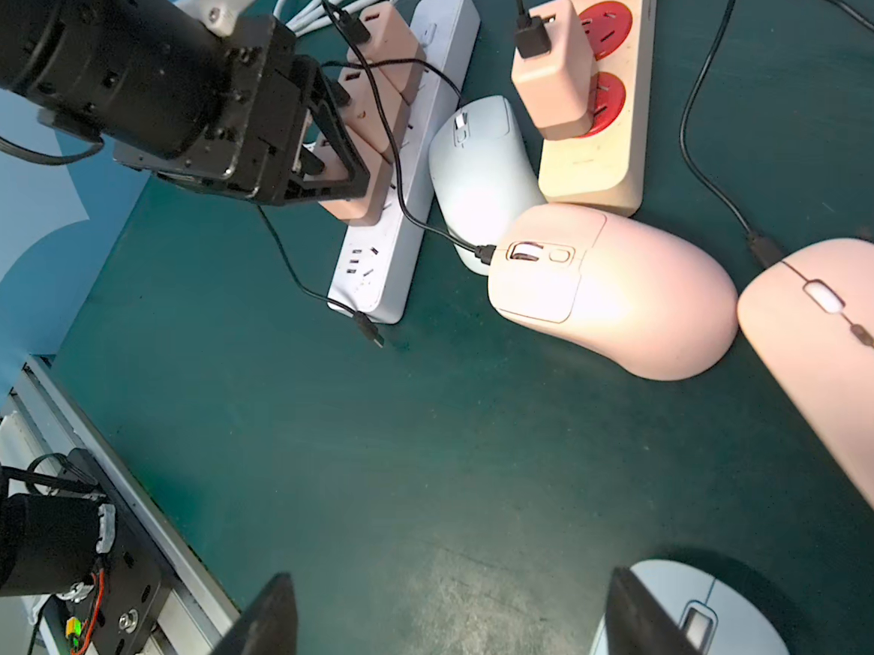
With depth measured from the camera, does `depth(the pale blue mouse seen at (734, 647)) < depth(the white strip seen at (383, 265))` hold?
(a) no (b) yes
(b) yes
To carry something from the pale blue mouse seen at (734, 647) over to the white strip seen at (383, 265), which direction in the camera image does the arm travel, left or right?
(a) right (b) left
(b) left
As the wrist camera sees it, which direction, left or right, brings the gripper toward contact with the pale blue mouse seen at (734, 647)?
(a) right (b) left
(a) right
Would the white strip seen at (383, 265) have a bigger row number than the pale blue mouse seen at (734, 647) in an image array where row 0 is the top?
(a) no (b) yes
(a) no
